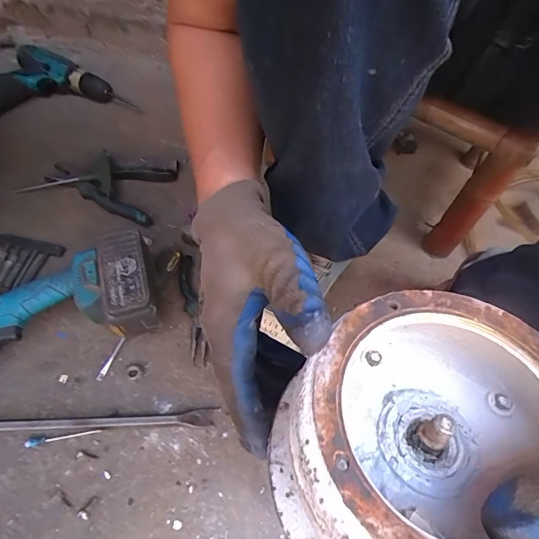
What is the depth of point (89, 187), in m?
0.605
